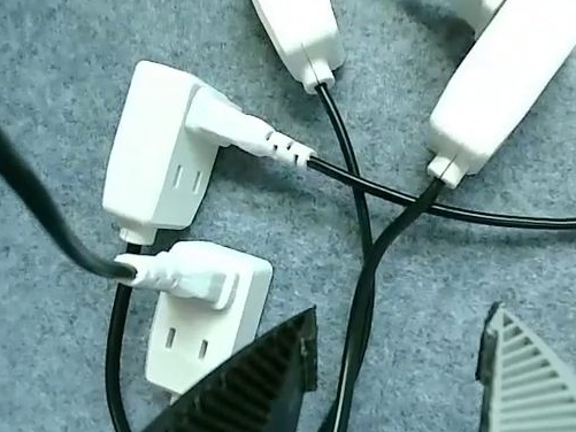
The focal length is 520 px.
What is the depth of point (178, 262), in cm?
13.9
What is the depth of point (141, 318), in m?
0.190
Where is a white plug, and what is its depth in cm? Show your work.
Pixel: (528, 39)
Endpoints: (467, 54), (534, 101)
Size in the image = √((534 − 467)² + (101 − 54)²) = 82 px
Real size ≈ 2.0 cm
Distance = focal length × real size / size in the image = 520 × 2.0 / 82 = 12.7 cm
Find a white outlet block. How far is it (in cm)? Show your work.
Pixel: (193, 338)
Endpoints: (146, 363), (271, 267)
Size in the image = √((271 − 146)² + (363 − 267)²) = 158 px
Real size ≈ 5.0 cm
Distance = focal length × real size / size in the image = 520 × 5.0 / 158 = 16.5 cm
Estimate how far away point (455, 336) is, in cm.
16.2
